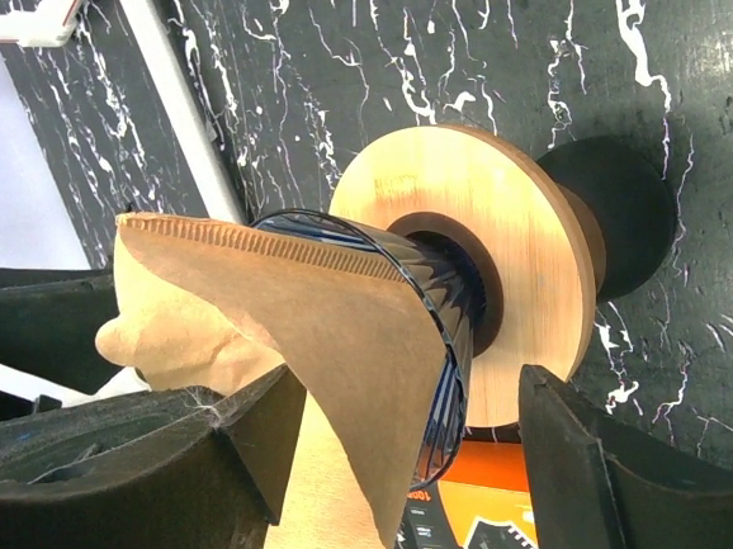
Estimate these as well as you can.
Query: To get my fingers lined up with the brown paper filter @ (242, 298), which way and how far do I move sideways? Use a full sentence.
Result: The left/right displacement of the brown paper filter @ (242, 298) relative to the tool tip is 3.8 centimeters to the left.
